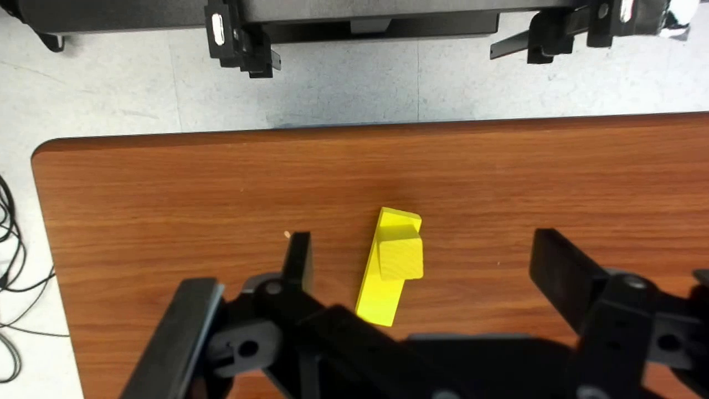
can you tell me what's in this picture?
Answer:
it's a view down past black gripper parts at two yellow blocks, one resting on the other, on a reddish-brown wood-grain table, with a pale floor, some black cables and dark equipment around it.
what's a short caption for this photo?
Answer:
yellow blocks on a wooden tabletop
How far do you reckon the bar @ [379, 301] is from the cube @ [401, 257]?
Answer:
6.0 cm
